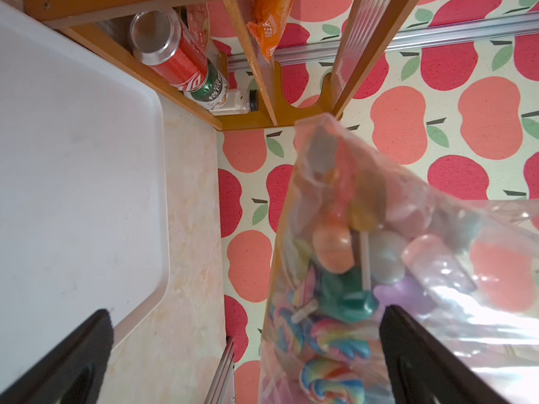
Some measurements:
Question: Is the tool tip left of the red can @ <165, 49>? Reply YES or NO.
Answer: NO

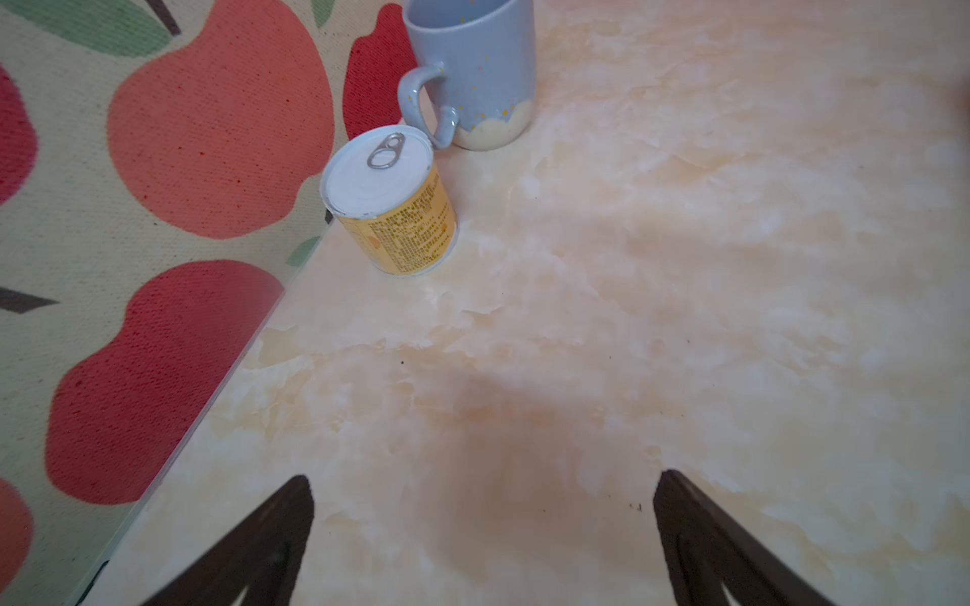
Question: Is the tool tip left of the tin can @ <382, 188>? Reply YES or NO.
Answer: NO

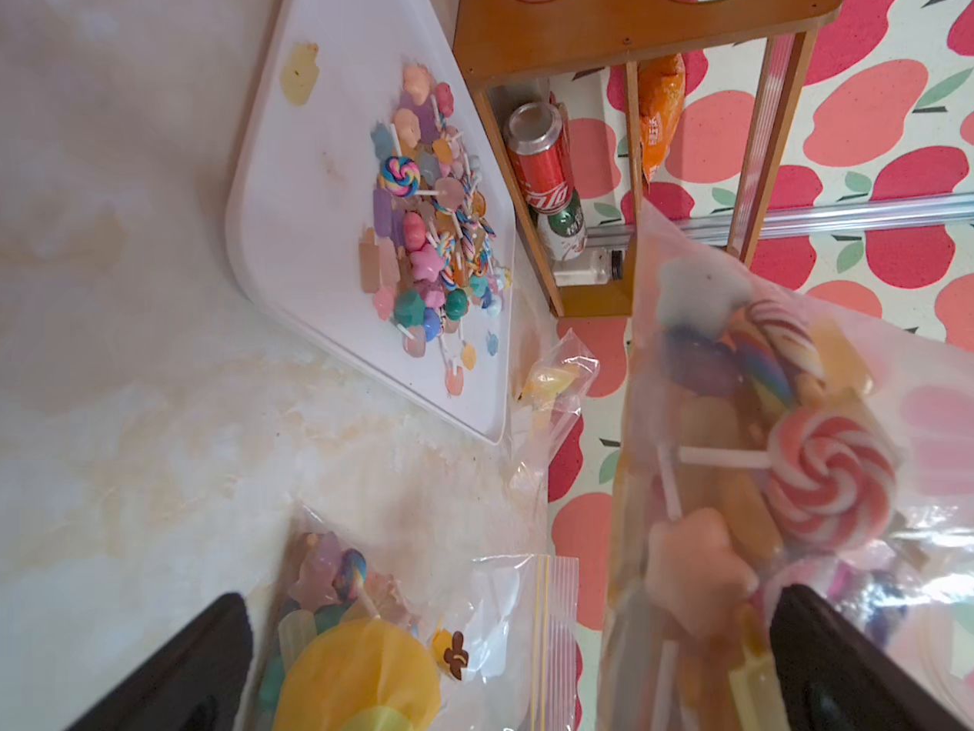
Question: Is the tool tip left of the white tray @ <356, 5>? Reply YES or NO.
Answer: NO

